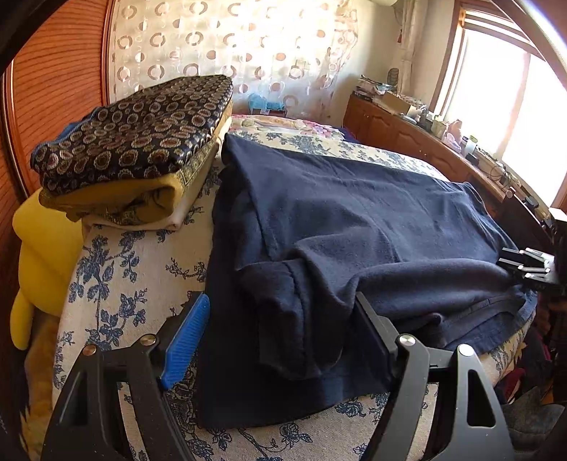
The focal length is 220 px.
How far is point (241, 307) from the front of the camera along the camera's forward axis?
0.130 metres

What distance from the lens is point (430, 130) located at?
1.354 meters

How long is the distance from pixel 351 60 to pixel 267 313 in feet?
7.459

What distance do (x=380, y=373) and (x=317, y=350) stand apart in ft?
0.135

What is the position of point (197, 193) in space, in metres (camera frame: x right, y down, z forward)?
(-0.083, -0.036, 0.204)

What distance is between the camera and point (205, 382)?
0.096 metres

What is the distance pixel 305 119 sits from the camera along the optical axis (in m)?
1.931

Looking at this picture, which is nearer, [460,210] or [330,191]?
[330,191]

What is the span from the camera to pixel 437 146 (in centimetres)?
112.4

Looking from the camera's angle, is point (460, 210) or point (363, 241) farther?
point (460, 210)

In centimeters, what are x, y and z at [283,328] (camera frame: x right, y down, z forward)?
(0.0, 4.7, 10.1)

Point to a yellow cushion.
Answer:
(44, 242)

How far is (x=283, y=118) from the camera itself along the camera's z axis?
4.291 ft

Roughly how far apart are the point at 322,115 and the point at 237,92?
82.2 cm

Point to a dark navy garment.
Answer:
(355, 228)

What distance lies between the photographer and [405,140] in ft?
4.499

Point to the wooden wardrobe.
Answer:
(55, 87)

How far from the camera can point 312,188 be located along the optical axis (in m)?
0.216

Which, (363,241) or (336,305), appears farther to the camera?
(363,241)
